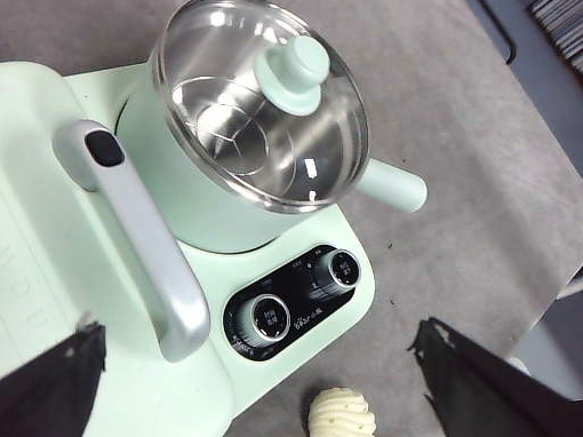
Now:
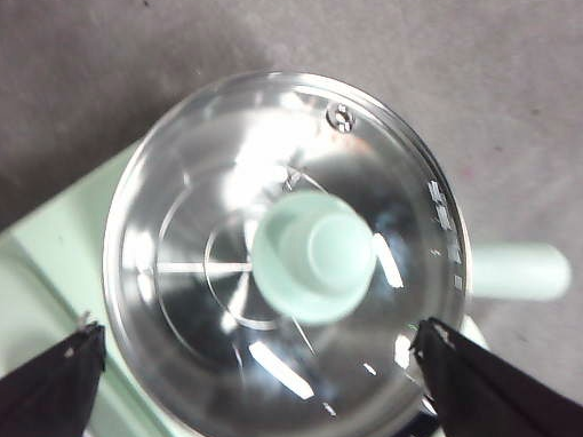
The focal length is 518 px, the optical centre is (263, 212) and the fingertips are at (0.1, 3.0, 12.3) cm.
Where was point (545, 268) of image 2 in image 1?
[412, 184]
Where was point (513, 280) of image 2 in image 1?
[393, 185]
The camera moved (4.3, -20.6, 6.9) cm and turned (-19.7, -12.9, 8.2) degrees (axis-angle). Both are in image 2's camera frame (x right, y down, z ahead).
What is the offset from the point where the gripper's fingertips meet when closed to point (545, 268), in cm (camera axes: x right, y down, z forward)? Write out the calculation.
Match in image 1: (412, 184)
Lens distortion: small
With the camera's turn undone = (412, 184) rotated by (19.7, 12.9, -8.2) degrees = (551, -55)
Shift in y = -55 - 268 = -323 px
Pixels from centre = -55 - 212 = -267 px
Depth = (focal length * move down - pixels from centre * move ahead) / shift = (518 * (-20.6) - (-267) * 6.9) / (-323) = (-10670.8 - (-1842.3)) / (-323) = -8828.5 / (-323) = 27.3 cm
Right of the camera = (x - centre x) * depth / focal length = (545 - 263) * 27.3 / 518 = 14.9 cm
Down from the camera = (y - centre y) * depth / focal length = (268 - 212) * 27.3 / 518 = 3.0 cm
From the fingertips = (right, down, depth) - fingertips = (14.9, 3.0, 27.3) - (0.1, 3.0, 12.3) = (14.8, 0.0, 15.0) cm
Between the fingers? no
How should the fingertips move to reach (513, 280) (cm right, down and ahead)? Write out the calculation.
Match in image 1: (393, 185)
Lens distortion: small
With the camera's turn undone = (393, 185) rotated by (19.7, 12.9, -8.2) degrees = (526, -49)
Shift in y = -49 - 280 = -329 px
Pixels from centre = -49 - 212 = -261 px
Depth = (focal length * move down - pixels from centre * move ahead) / shift = (518 * (-20.6) - (-261) * 6.9) / (-329) = (-10670.8 - (-1800.9)) / (-329) = -8869.9 / (-329) = 27.0 cm
Right of the camera = (x - centre x) * depth / focal length = (513 - 263) * 27.0 / 518 = 13.0 cm
Down from the camera = (y - centre y) * depth / focal length = (280 - 212) * 27.0 / 518 = 3.5 cm
From the fingertips = (right, down, depth) - fingertips = (13.0, 3.5, 27.0) - (0.1, 3.0, 12.3) = (12.9, 0.5, 14.7) cm
Between the fingers? no
